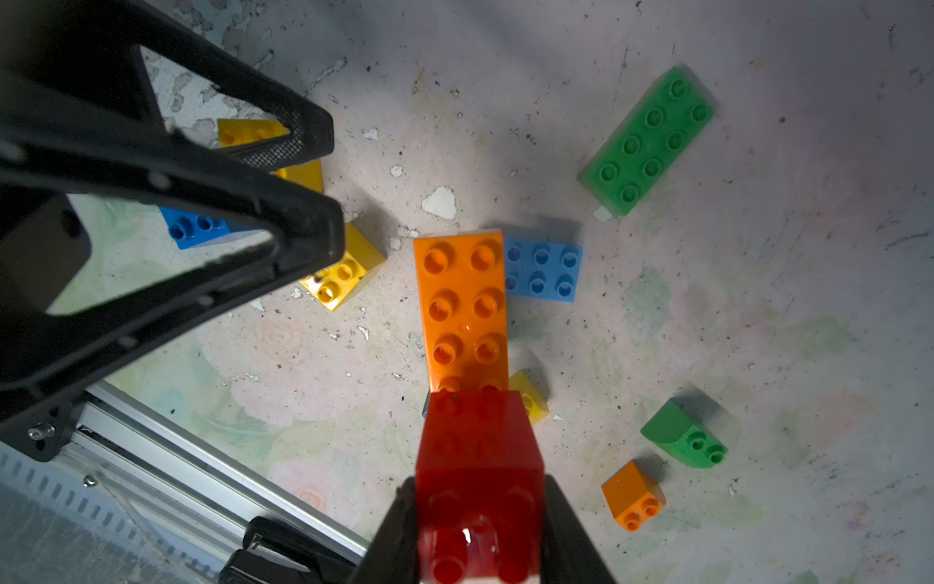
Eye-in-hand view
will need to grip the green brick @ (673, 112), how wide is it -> Best guess: 3.5 centimeters.
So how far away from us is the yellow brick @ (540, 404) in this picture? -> It's 21.6 centimeters away.
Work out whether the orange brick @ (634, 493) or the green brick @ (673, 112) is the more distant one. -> The orange brick is deeper.
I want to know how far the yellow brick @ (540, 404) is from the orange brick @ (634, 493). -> 9.5 centimeters or so.
